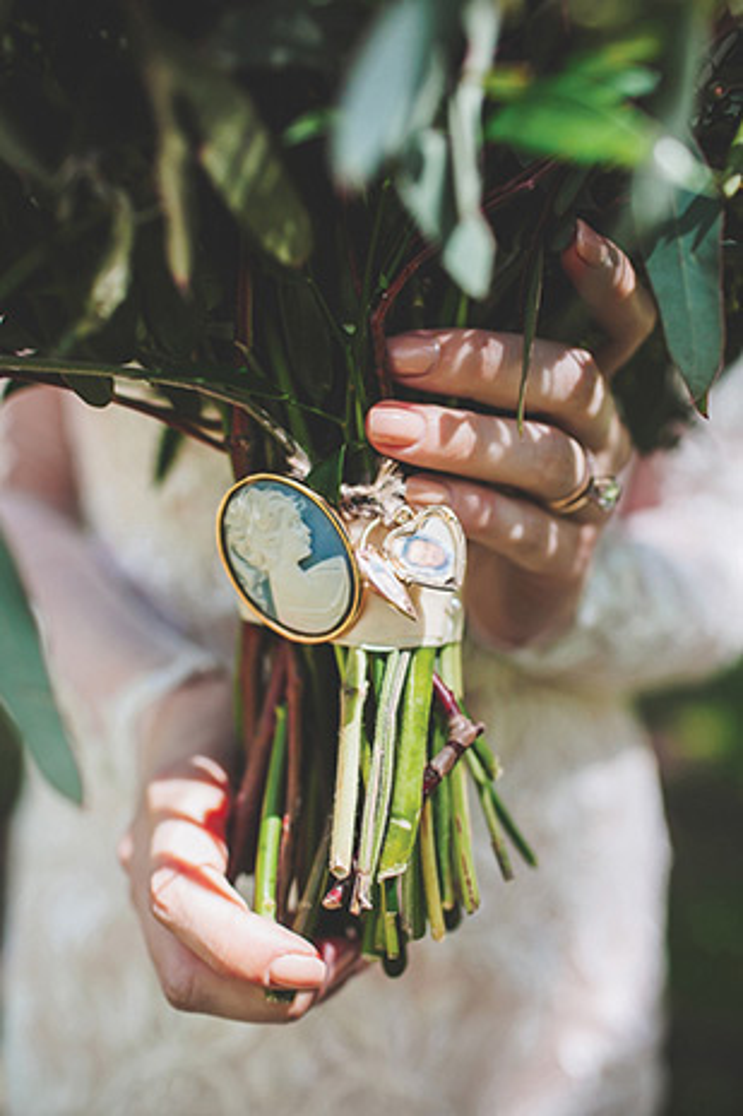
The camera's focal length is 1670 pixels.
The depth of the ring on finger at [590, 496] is 46.7 centimetres.
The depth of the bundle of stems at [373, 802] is 40.3 centimetres.
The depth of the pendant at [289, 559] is 40.9 centimetres.
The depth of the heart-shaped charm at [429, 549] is 40.2 centimetres.
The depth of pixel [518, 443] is 43.0 centimetres.
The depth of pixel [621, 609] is 62.2 centimetres.
